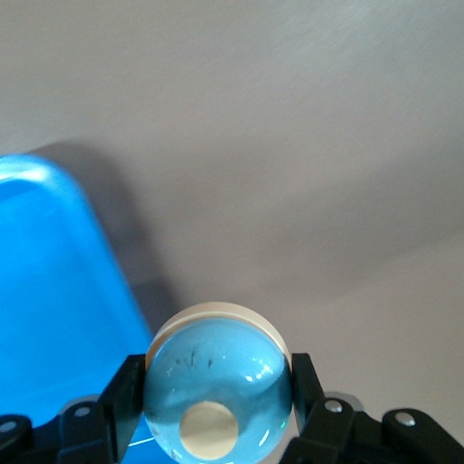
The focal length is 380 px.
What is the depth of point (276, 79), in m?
0.23
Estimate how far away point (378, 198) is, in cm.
24.9
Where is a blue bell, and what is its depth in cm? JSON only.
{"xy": [217, 391], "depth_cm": 12.8}
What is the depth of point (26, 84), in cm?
22.3
